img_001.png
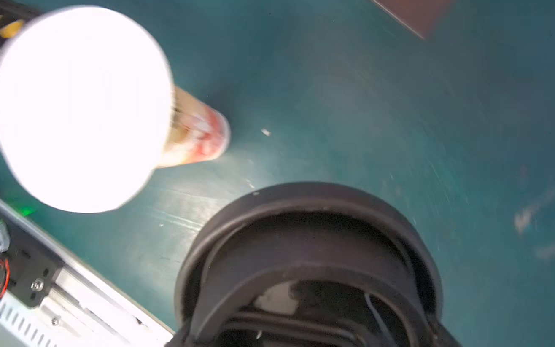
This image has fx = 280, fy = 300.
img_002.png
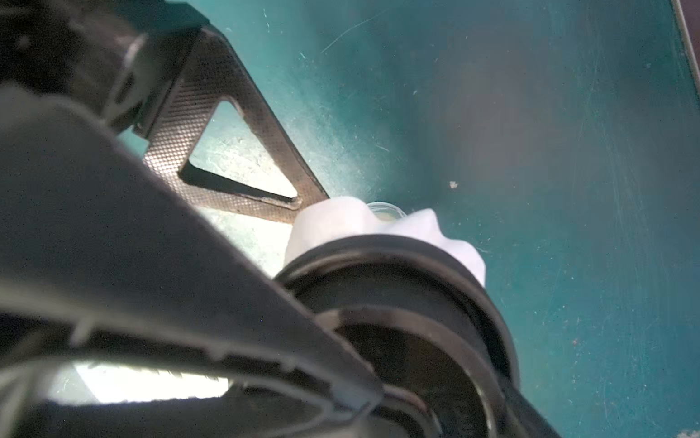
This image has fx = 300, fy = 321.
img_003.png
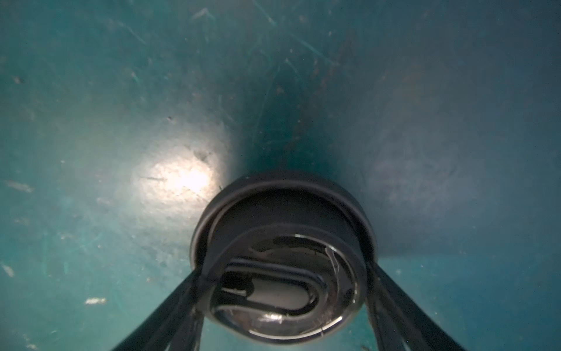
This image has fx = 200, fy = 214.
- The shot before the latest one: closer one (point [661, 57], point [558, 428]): point [661, 57]
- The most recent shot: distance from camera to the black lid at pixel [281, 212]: 3.0 in
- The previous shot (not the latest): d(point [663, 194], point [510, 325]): 5.9 in
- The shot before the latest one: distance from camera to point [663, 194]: 9.1 in
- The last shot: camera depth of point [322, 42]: 2.7 in
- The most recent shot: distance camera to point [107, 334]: 4.8 in
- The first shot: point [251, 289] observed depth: 2.9 in
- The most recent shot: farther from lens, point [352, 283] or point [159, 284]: point [159, 284]
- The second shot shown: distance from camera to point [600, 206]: 9.4 in
